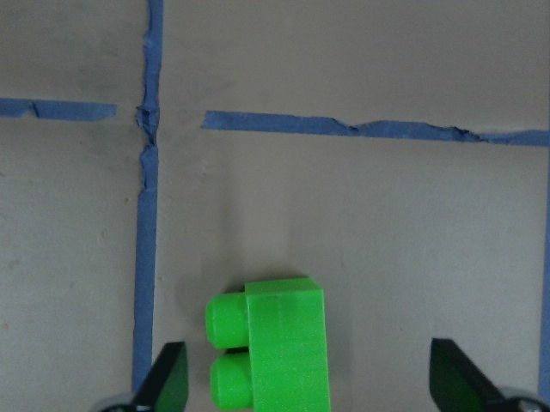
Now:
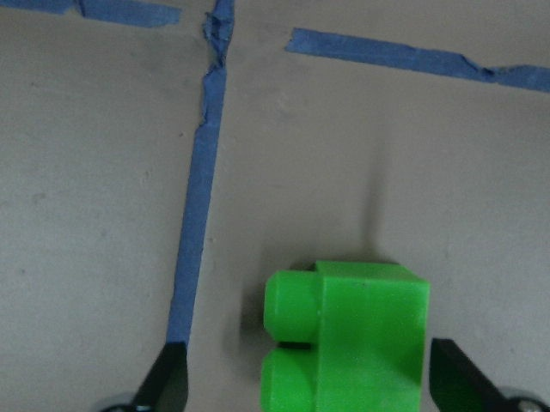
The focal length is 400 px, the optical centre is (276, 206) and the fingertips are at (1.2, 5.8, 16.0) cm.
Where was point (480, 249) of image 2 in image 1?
[366, 257]
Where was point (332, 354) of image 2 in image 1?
[259, 352]
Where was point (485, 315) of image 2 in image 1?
[376, 305]
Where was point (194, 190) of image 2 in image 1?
[142, 241]
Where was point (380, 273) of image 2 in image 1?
[286, 287]
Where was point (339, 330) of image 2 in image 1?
[262, 334]
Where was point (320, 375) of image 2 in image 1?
[253, 369]
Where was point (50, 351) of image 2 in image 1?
[36, 387]
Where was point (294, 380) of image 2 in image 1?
[235, 377]
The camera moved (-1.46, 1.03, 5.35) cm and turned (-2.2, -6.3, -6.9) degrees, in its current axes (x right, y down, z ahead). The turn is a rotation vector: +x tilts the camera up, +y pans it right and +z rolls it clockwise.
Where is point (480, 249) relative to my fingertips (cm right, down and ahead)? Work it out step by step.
Same point in image 1: (366, 257)
Lens distortion: small
Corrected for the turn = (366, 257) rotated by (2.2, 6.3, 6.9) degrees = (407, 256)
Parallax in x = 407 - 480 = -73 px
Pixels from centre = 407 - 276 = 131 px
Depth = (focal length × move right - pixels from centre × move ahead) / parallax = (400 × (-1.46) - 131 × 5.35) / (-73) = (-584 - 700.85) / (-73) = -1284.85 / (-73) = 17.6 cm
Right of the camera = (x - centre x) × depth / focal length = (480 - 276) × 17.6 / 400 = 9.0 cm
Down from the camera = (y - centre y) × depth / focal length = (249 - 206) × 17.6 / 400 = 1.9 cm
Offset = (right, down, depth) - fingertips = (9.0, 1.9, 17.6) - (1.2, 5.8, 16.0) = (7.8, -3.9, 1.6) cm
Between the fingers? no
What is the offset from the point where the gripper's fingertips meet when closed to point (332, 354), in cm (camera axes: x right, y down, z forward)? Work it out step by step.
Same point in image 1: (259, 352)
Lens distortion: small
Corrected for the turn = (259, 352) rotated by (2.2, 6.3, 6.9) degrees = (287, 334)
Parallax in x = 287 - 332 = -45 px
Pixels from centre = 287 - 276 = 11 px
Depth = (focal length × move right - pixels from centre × move ahead) / parallax = (400 × (-1.46) - 11 × 5.35) / (-45) = (-584 - 58.85) / (-45) = -642.85 / (-45) = 14.3 cm
Right of the camera = (x - centre x) × depth / focal length = (332 - 276) × 14.3 / 400 = 2.0 cm
Down from the camera = (y - centre y) × depth / focal length = (354 - 206) × 14.3 / 400 = 5.3 cm
Offset = (right, down, depth) - fingertips = (2.0, 5.3, 14.3) - (1.2, 5.8, 16.0) = (0.8, -0.5, -1.7) cm
Between the fingers? yes
